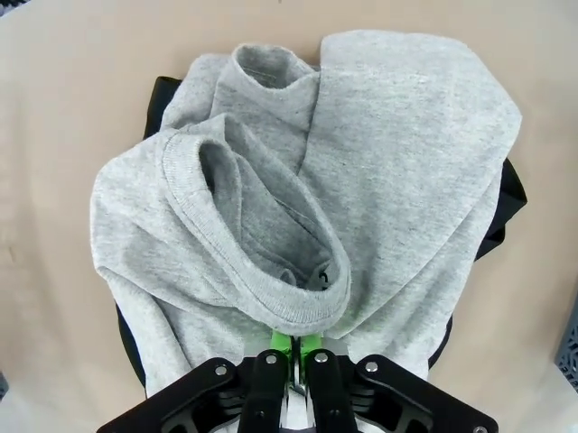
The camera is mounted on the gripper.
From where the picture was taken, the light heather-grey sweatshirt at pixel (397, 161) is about 0.140 m away.
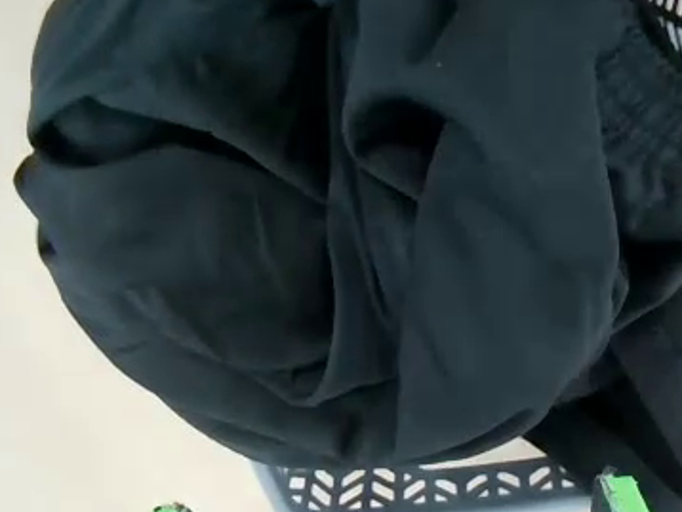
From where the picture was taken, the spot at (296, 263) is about 0.215 m away.
